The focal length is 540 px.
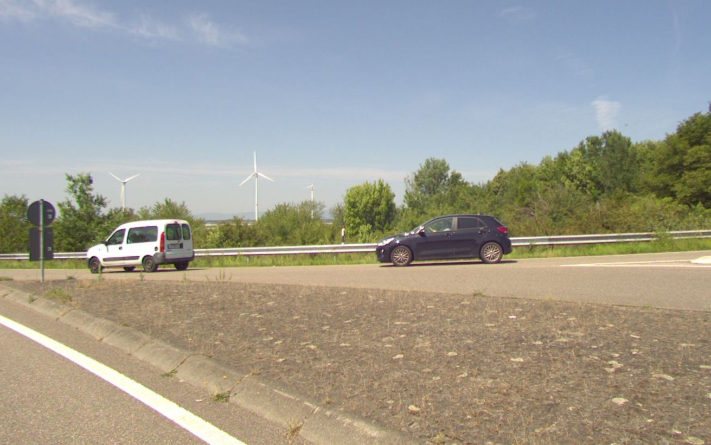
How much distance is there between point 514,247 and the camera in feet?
49.6

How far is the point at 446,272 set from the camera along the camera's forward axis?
13.2 metres

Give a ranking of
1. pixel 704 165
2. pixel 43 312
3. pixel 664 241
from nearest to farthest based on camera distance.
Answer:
pixel 43 312 → pixel 664 241 → pixel 704 165

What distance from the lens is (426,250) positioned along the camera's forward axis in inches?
607

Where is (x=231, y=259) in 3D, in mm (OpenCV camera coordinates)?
(-5385, 1566, 24003)

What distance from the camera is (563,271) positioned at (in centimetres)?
1154

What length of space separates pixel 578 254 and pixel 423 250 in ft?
19.9

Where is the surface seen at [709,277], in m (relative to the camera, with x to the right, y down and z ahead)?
(6.41, 0.96, 9.50)

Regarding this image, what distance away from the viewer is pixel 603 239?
18442 millimetres

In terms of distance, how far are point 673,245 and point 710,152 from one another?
16672 mm

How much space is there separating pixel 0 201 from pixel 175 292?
4367cm

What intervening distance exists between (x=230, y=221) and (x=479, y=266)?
1666cm

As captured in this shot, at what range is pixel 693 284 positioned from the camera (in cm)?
870

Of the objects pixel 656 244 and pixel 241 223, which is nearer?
pixel 656 244

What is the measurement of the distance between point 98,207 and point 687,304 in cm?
3447

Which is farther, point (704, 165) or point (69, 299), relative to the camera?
point (704, 165)

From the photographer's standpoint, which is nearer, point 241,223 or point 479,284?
point 479,284

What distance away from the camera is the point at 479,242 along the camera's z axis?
1512cm

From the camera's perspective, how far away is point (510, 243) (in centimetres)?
1519

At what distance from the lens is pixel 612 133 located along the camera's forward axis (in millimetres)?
72770

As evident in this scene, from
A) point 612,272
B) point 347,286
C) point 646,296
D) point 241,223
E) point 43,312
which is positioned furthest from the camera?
point 241,223

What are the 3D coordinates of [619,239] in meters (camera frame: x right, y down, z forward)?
(9.20, 0.58, 18.43)

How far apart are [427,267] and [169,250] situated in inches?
350
